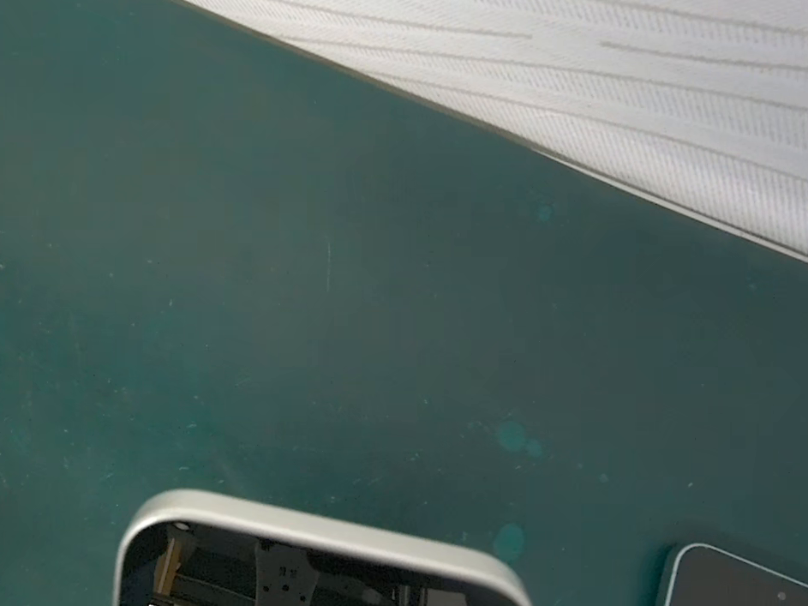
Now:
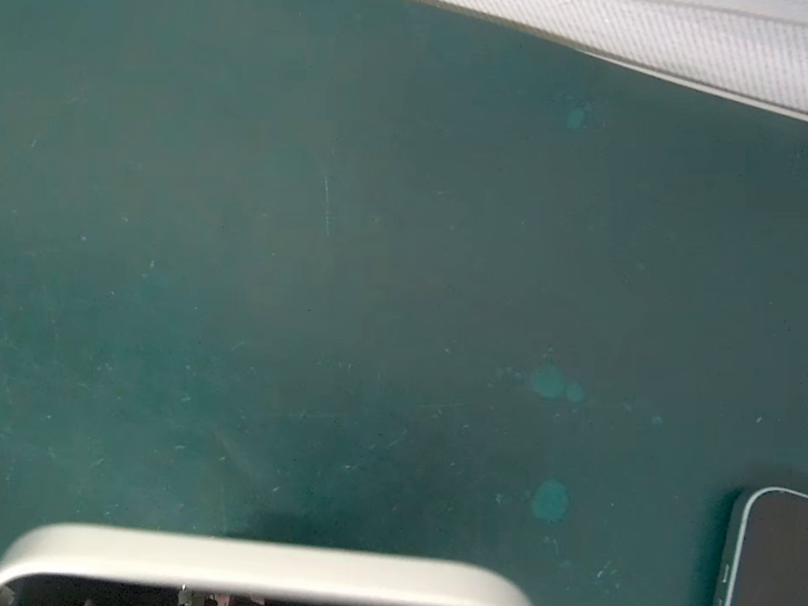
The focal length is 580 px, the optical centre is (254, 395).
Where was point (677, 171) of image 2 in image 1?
[628, 266]
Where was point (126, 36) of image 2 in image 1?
[162, 104]
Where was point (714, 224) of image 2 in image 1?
[657, 313]
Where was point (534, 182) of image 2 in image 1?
[507, 264]
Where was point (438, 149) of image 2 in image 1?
[427, 228]
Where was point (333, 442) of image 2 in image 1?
[321, 475]
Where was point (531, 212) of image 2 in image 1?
[504, 289]
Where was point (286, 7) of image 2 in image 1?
[303, 94]
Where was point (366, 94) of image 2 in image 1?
[367, 175]
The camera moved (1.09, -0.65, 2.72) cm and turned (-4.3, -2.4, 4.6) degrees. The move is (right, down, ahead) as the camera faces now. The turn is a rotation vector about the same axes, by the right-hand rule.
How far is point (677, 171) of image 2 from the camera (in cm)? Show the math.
In image 1: (628, 266)
Lens distortion: small, but non-square pixels can throw off triangulation
Estimated depth ≈ 24.0 cm
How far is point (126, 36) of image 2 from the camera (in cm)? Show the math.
In image 1: (162, 104)
Lens distortion: small, but non-square pixels can throw off triangulation
Estimated depth ≈ 26.1 cm
